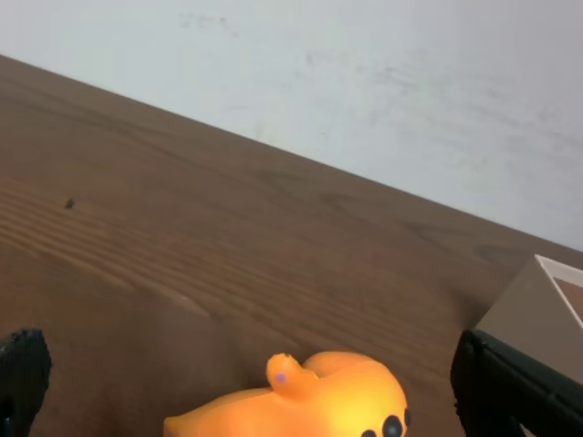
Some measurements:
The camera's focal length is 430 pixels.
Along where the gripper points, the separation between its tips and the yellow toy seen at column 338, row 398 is eight centimetres.
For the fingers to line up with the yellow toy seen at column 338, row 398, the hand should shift five centimetres to the right.
